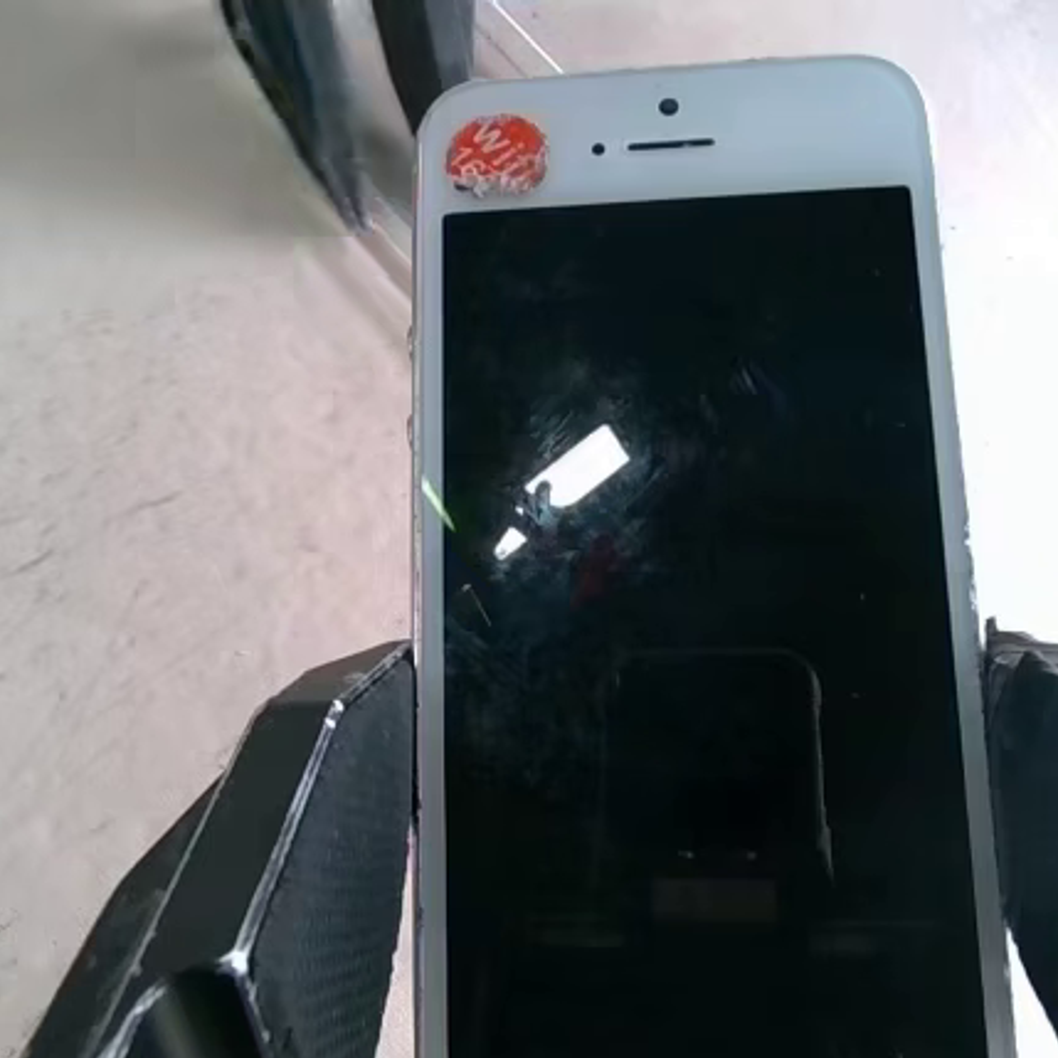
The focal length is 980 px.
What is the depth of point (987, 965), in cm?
8.6
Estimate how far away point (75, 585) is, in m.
0.167
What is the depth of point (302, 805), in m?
0.067
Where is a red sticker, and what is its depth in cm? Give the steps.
Location: (494, 154)
Opposite edges: (447, 155), (546, 155)
Span in pixels = 546 − 447 = 99 px
True span ≈ 1.2 cm
Distance from the camera = focal length × true span / span in pixels = 980 × 1.2 / 99 = 11.9 cm
